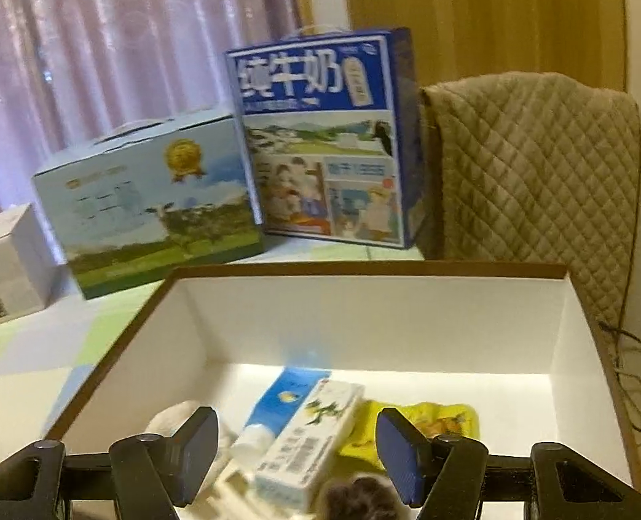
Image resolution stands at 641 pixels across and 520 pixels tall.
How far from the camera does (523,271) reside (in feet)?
1.089

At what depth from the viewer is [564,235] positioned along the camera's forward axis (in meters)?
0.710

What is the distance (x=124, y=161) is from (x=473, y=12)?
53.8 cm

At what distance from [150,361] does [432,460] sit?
0.317 m

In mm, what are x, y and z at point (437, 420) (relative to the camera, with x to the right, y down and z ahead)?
(93, 124, 338)

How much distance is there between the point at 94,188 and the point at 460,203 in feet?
1.691

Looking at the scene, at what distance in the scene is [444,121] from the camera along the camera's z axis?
0.609 meters

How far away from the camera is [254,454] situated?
0.300 metres

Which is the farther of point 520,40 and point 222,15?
point 222,15

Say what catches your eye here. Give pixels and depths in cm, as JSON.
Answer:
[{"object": "quilted beige cloth cover", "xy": [538, 172], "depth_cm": 66.1}, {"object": "printed paper carton", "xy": [308, 445], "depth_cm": 30.1}, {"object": "shallow cardboard box", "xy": [385, 319], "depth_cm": 38.1}, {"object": "glossy yellow plastic packet", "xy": [446, 417], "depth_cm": 34.1}]

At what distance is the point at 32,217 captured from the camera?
24.63 inches

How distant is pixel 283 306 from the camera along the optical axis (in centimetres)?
39.7

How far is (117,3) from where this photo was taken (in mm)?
1208

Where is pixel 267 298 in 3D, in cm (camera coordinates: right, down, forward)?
(-4.6, 3.3, 39.7)

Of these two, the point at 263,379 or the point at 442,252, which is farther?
the point at 442,252

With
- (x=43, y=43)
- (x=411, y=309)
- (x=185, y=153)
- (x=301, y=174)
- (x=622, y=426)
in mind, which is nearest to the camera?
(x=622, y=426)

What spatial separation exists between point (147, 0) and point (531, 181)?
126.2 cm

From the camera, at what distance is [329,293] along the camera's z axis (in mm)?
379
